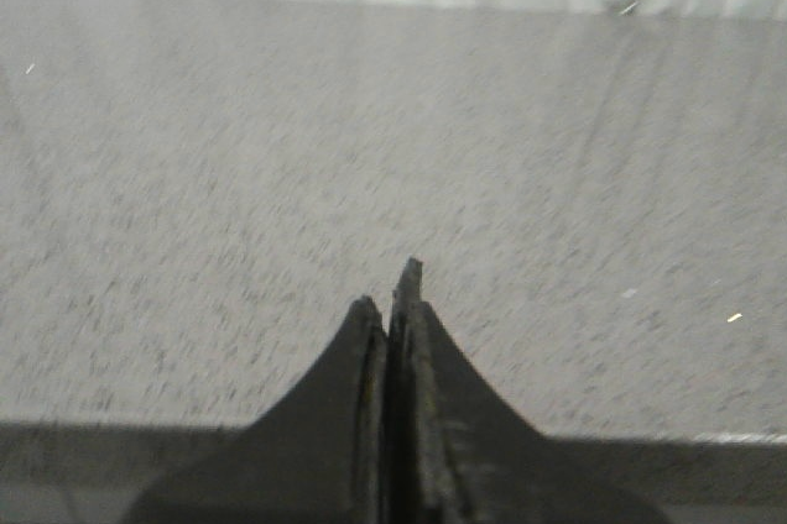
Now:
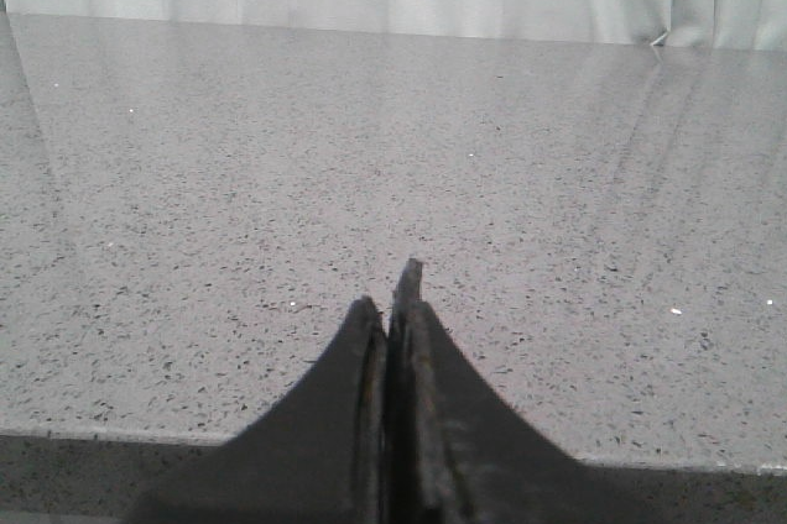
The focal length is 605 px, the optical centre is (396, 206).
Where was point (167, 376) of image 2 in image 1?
[161, 365]
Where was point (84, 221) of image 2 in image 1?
[71, 215]
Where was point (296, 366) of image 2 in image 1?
[281, 352]
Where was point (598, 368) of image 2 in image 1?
[554, 350]
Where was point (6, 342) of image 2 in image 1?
[8, 336]
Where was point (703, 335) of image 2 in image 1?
[651, 316]
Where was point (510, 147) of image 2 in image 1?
[481, 129]
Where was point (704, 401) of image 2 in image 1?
[648, 377]
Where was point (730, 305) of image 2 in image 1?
[677, 287]
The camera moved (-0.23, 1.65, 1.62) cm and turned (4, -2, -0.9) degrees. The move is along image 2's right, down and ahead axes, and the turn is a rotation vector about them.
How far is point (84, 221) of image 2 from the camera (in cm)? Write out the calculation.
Match in image 1: (71, 215)
Lens distortion: small
Without the rotation = (71, 215) rotated by (-4, 2, 0.9) degrees = (96, 252)
Disparity in y = 252 - 221 = 31 px
Pixels from centre = 252 - 206 = 46 px
Depth = (focal length × move down - pixels from centre × move ahead) / disparity = (605 × 1.65 - 46 × 1.62) / 31 = (998.25 - 74.52) / 31 = 923.73 / 31 = 29.8 cm
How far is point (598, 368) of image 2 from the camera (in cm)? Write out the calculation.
Match in image 1: (554, 350)
Lens distortion: small
Without the rotation = (554, 350) rotated by (-4, 2, 0.9) degrees = (577, 400)
Disparity in y = 400 - 368 = 32 px
Pixels from centre = 400 - 206 = 194 px
Depth = (focal length × move down - pixels from centre × move ahead) / disparity = (605 × 1.65 - 194 × 1.62) / 32 = (998.25 - 314.28) / 32 = 683.97 / 32 = 21.4 cm
